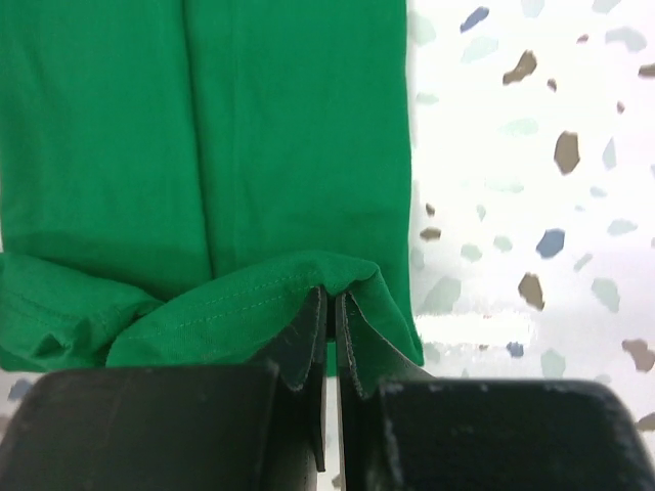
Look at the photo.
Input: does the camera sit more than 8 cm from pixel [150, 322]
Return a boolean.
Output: True
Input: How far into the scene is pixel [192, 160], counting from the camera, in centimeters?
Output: Roughly 20.3 cm.
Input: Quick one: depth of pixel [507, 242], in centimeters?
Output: Roughly 20.3 cm.
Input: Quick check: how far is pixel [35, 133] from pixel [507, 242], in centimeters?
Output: Roughly 25.5 cm.
